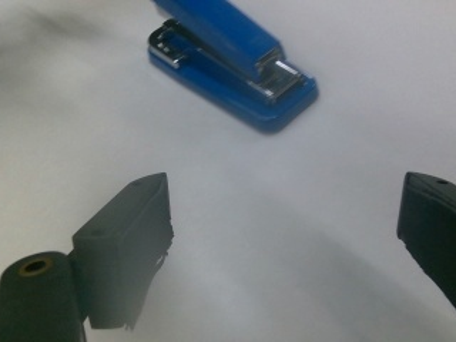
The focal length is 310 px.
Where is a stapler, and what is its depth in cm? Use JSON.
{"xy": [211, 49], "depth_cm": 19.3}
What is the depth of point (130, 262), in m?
0.069
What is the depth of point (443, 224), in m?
0.077
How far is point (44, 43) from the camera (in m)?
0.274
